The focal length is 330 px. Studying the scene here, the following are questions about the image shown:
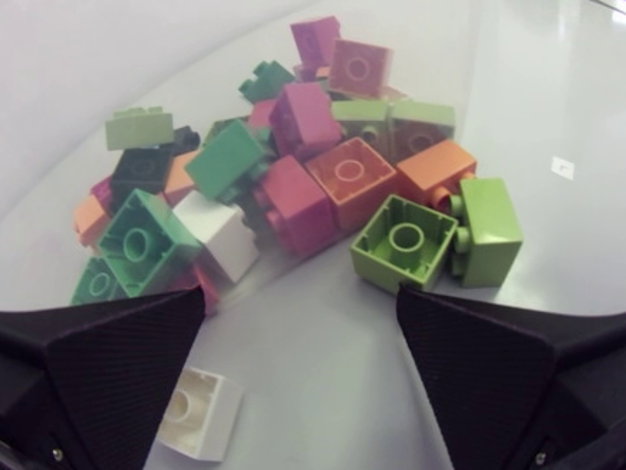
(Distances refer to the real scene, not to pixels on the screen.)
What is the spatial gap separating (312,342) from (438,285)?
0.184ft

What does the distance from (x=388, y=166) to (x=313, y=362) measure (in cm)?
8.4

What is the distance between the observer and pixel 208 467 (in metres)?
0.10

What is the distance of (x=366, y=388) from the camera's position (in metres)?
0.11

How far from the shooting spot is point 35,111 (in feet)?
0.89

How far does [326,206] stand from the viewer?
0.433 feet

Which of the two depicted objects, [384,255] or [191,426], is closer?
[191,426]

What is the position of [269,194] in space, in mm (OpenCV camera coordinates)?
(-15, -14, 113)

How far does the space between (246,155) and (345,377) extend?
3.37 inches

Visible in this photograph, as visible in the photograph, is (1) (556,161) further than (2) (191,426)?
Yes

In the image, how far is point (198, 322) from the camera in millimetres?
100

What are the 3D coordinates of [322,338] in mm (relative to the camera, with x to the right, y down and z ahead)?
(4, 41, 125)

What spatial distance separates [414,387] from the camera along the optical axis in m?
0.10

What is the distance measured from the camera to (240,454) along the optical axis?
0.10 m

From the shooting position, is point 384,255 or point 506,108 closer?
point 384,255

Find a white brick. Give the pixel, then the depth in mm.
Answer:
(200,411), 94 mm

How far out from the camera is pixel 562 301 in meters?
0.11

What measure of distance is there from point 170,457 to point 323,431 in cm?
6.5
